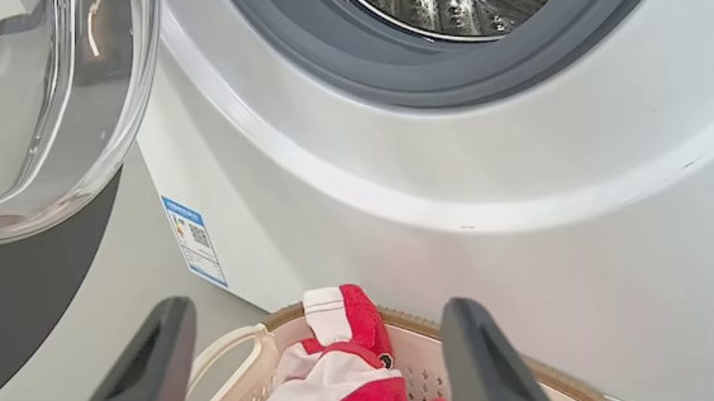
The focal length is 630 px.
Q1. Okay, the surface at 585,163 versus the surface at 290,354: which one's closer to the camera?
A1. The surface at 585,163.

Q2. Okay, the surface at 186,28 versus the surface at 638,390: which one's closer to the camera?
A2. The surface at 638,390.

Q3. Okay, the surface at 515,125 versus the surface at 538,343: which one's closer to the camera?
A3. The surface at 515,125.

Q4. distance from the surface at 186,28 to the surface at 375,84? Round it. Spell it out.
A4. Eighteen centimetres.

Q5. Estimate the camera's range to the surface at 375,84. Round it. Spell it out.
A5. Forty-one centimetres.

